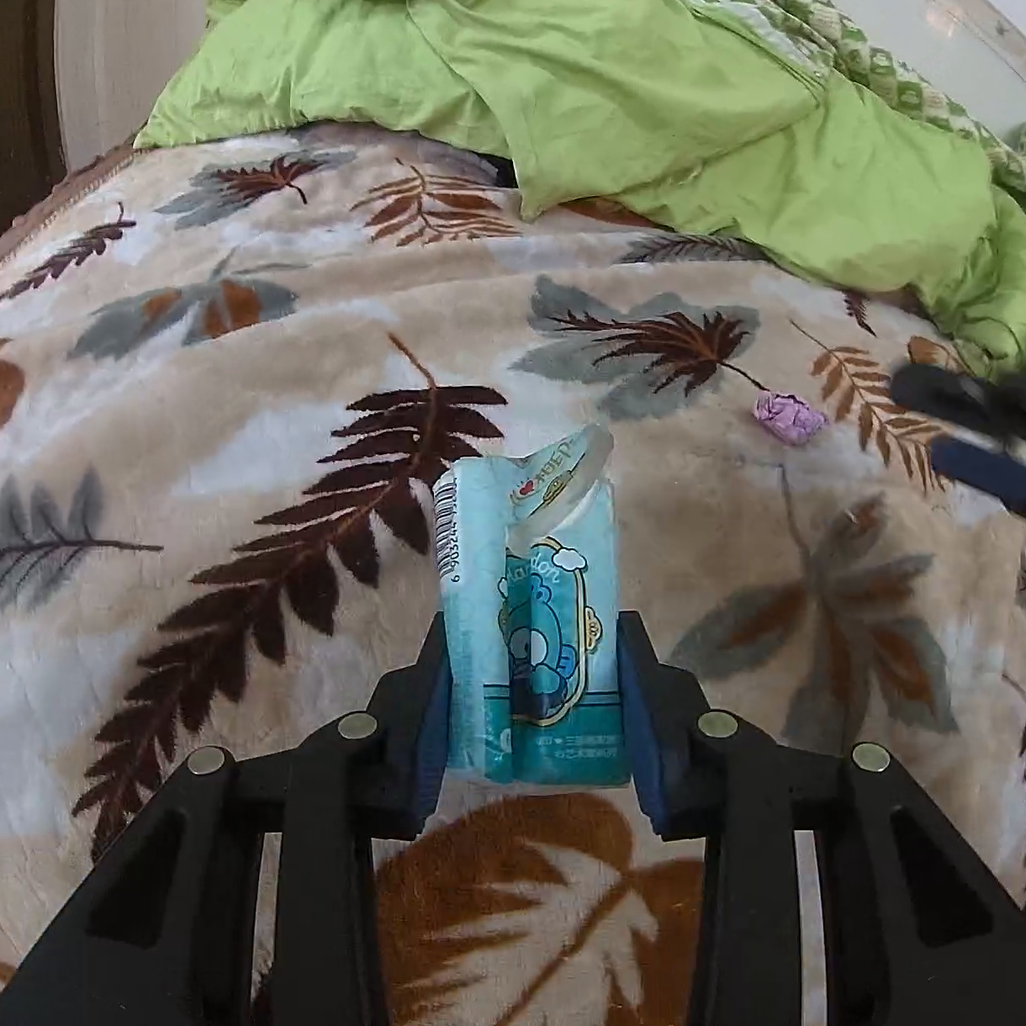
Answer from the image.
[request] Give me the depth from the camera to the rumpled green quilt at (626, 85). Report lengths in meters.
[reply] approximately 0.304 meters
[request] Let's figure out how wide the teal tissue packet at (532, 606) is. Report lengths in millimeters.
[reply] approximately 38 millimeters
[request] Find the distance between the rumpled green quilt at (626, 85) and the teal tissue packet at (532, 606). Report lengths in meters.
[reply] approximately 0.397 meters
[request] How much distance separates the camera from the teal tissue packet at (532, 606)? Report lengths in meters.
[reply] approximately 0.107 meters
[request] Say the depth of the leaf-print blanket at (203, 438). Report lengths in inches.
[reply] approximately 6.6 inches
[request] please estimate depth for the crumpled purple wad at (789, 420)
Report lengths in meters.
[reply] approximately 0.238 meters
